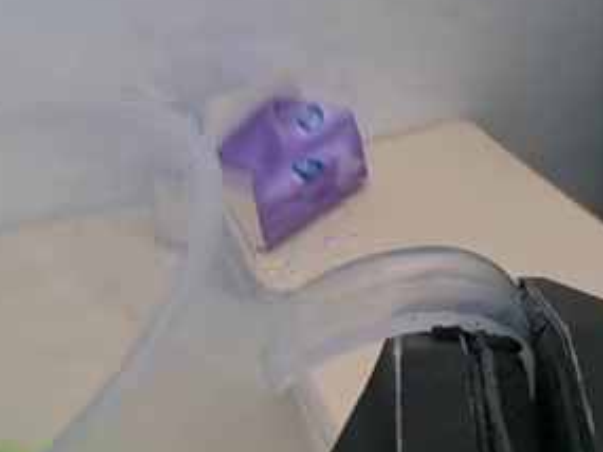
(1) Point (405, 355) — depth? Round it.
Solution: Somewhere near 0.07 m.
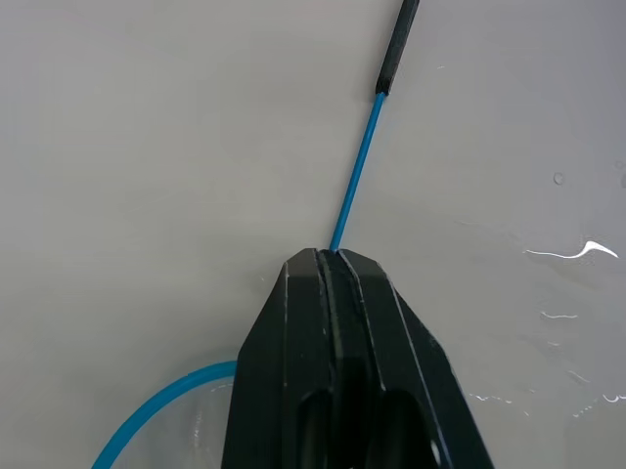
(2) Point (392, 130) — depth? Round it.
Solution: Somewhere near 0.11 m.
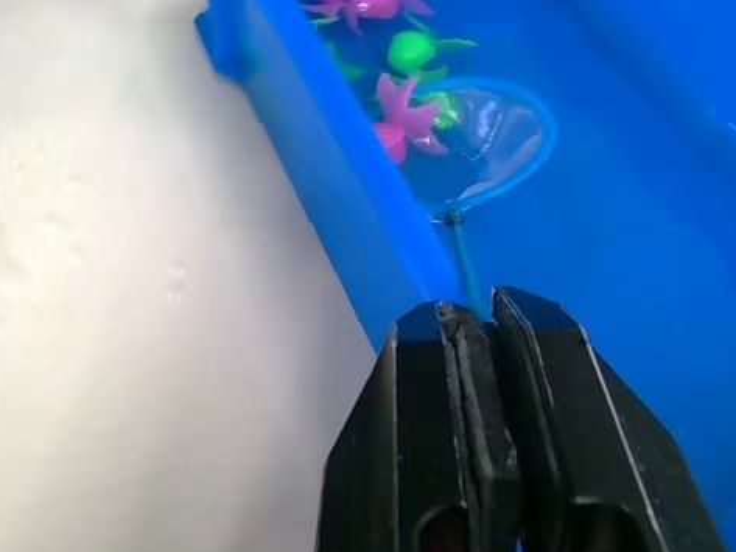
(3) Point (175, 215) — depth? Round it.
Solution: Somewhere near 0.23 m.
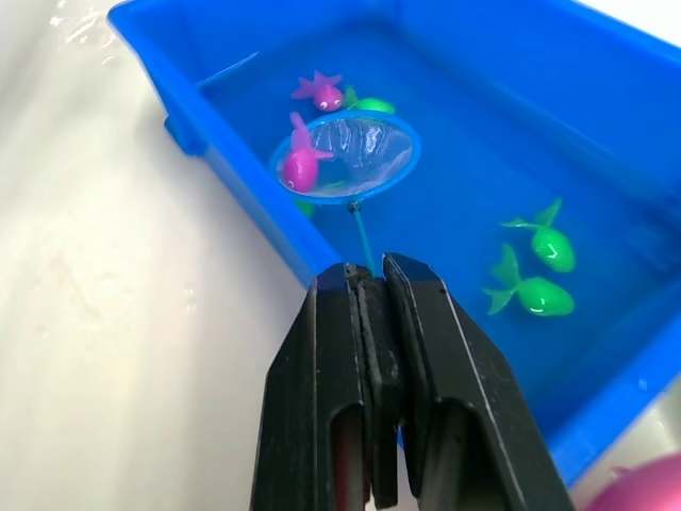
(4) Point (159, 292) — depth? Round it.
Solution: Somewhere near 0.23 m.
